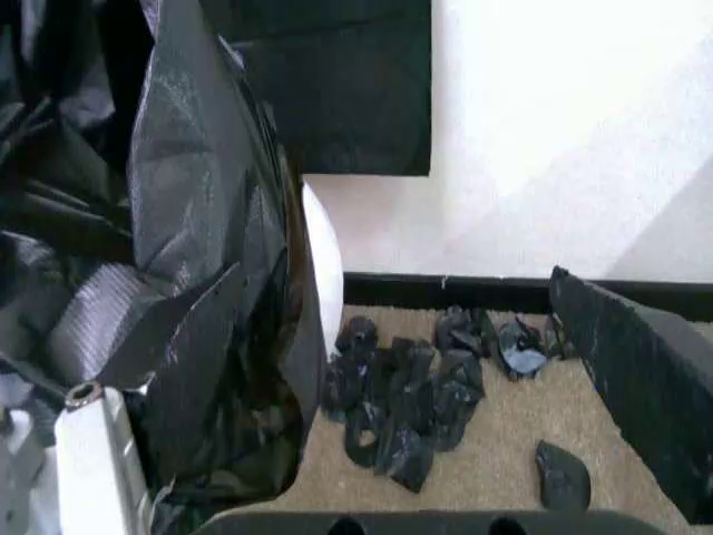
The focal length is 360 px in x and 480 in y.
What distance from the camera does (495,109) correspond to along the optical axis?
14.26 inches

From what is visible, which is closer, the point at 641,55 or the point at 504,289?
the point at 641,55

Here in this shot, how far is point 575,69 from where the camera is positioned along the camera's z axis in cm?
32.7

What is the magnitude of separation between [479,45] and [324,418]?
382mm

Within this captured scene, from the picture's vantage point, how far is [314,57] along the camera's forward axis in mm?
343

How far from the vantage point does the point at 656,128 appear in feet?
1.12

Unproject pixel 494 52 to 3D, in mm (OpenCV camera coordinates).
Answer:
(133, -152, 334)

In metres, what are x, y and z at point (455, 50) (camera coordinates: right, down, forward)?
(0.098, -0.156, 0.341)

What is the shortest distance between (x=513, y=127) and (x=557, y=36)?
0.07 meters

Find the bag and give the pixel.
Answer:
(212,255)

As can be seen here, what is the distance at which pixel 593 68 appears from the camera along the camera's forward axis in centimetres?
32.4

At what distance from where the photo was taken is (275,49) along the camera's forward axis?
1.141 feet

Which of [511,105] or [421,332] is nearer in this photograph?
[511,105]

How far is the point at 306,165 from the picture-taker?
0.41m

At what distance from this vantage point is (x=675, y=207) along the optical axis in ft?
1.24

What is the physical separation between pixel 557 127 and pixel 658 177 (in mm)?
115

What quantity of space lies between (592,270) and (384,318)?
0.28 meters

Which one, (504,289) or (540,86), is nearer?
(540,86)
